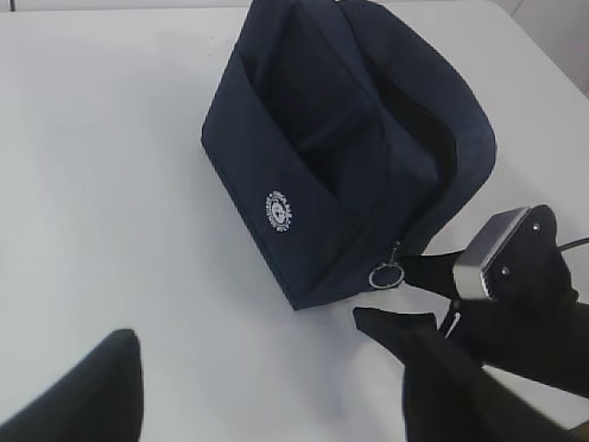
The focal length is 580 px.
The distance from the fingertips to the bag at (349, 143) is 12.0 inches.
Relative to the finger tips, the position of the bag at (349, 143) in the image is higher.
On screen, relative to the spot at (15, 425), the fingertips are higher.
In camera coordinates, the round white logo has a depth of 19.1 inches.
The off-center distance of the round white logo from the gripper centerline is 0.3 inches right.
